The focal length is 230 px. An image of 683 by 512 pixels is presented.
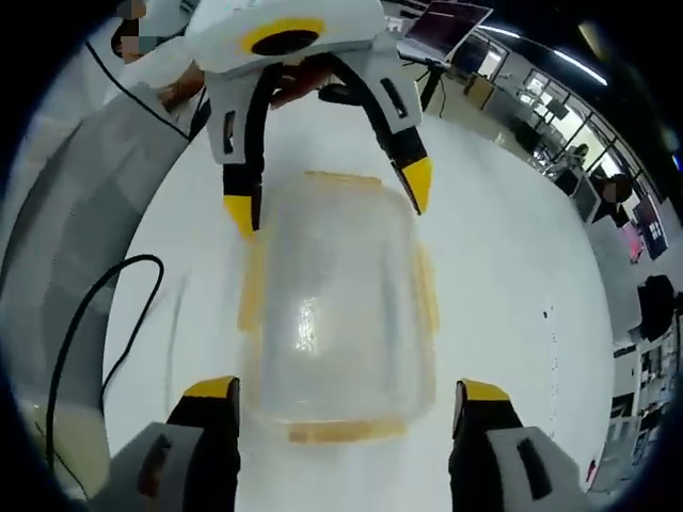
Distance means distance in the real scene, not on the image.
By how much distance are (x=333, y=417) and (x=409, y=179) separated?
18.9 cm

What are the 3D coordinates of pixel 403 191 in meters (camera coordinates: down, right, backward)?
(-0.108, 0.080, -0.276)

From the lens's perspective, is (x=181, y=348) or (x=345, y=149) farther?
(x=345, y=149)

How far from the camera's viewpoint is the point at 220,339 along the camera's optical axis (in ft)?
0.548

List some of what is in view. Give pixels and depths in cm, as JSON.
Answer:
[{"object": "desk", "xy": [502, 256], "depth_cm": 26.6}]

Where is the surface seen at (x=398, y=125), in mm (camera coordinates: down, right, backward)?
(-85, 32, -106)

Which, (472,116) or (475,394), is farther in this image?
(472,116)

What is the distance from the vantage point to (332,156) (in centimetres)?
28.1

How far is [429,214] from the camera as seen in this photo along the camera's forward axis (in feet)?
0.873

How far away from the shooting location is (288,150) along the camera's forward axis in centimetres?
27.5

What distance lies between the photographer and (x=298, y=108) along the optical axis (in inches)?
13.27

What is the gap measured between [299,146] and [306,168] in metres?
0.053

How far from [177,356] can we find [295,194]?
0.210 m

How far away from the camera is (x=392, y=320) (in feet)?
0.657

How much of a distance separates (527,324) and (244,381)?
344mm

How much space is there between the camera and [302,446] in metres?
0.142

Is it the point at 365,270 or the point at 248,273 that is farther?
the point at 365,270

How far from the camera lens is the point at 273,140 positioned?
0.282 metres
